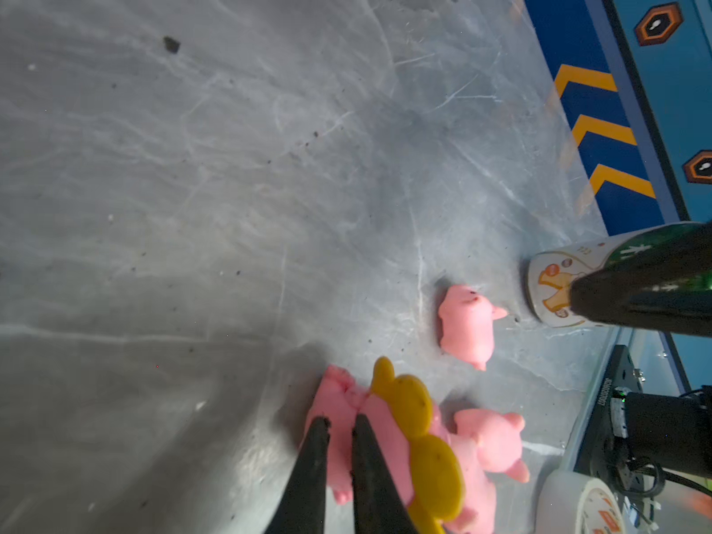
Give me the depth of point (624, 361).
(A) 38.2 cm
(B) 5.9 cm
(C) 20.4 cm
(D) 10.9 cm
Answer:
A
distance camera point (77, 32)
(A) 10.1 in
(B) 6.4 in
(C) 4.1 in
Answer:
C
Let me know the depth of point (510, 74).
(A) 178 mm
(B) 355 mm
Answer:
B
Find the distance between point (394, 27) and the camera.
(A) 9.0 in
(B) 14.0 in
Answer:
A
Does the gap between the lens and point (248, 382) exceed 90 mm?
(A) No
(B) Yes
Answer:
B
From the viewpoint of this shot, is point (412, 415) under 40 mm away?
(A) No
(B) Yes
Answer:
A
